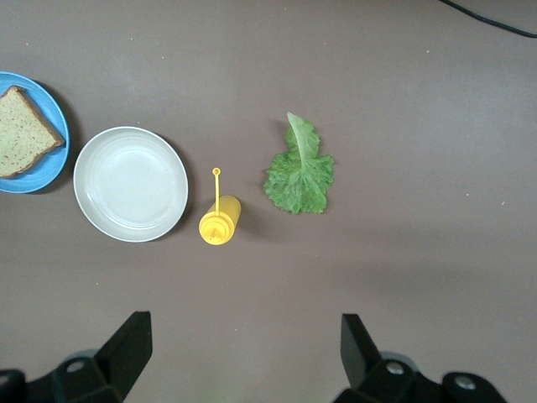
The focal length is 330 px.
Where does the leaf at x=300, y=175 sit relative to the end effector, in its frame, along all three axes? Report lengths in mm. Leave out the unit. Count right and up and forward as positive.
[65, 60, 389]
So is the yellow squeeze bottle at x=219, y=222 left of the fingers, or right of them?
left
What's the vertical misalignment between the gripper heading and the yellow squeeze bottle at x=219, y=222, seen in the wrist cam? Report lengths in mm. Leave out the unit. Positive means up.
3
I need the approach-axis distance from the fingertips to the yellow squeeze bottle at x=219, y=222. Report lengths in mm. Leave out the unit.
270
